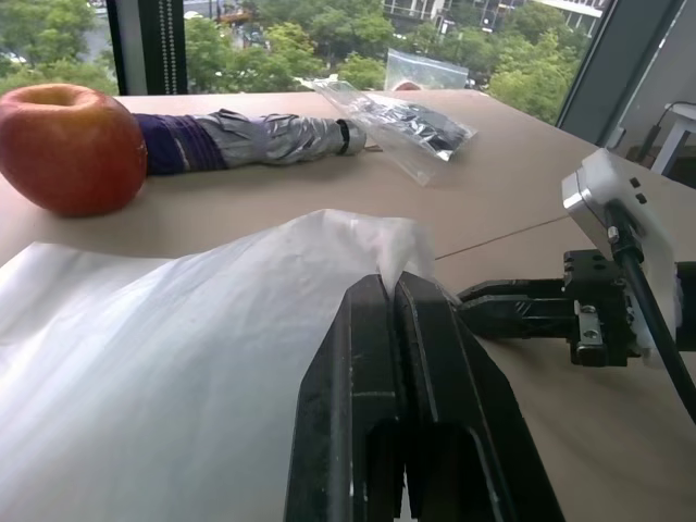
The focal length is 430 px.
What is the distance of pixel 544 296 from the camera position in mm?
228

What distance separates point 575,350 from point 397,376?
175 mm

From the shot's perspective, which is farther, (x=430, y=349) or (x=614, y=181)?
(x=614, y=181)

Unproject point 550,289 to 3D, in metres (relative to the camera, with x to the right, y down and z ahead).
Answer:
(0.108, 0.015, 0.229)

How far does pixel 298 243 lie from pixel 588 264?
0.530 feet

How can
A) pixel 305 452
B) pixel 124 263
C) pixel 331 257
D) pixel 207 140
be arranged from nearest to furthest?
1. pixel 305 452
2. pixel 331 257
3. pixel 124 263
4. pixel 207 140

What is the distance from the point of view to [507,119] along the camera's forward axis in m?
0.679

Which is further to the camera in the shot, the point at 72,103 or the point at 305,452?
the point at 72,103

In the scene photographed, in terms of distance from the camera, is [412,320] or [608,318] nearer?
[412,320]

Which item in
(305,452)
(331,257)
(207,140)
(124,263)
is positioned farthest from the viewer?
(207,140)

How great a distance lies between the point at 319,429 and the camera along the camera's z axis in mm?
61

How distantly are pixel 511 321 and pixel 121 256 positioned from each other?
22.7 centimetres

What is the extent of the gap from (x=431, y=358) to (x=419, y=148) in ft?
1.383

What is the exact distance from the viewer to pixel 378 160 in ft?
1.459

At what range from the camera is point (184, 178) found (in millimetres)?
345

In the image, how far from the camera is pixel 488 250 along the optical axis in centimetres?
34.2

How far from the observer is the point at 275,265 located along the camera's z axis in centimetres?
12.0

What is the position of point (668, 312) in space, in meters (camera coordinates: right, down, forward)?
(0.141, 0.023, 0.187)

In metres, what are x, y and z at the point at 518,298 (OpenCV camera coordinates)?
(0.091, 0.020, 0.231)

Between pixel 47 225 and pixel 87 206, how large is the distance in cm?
3.0

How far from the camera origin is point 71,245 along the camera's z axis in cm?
26.3

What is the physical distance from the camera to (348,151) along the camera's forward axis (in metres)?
0.425

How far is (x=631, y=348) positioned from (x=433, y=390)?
18.5cm
